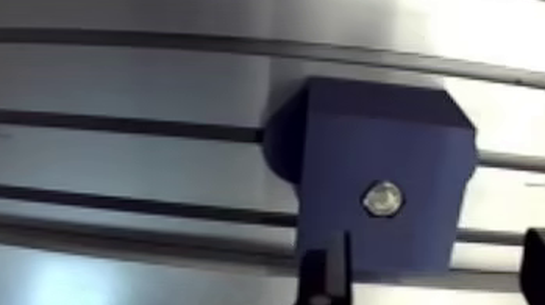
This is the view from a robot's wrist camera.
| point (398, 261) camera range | 0.28 m |
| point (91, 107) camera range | 0.33 m |
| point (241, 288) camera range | 0.36 m |
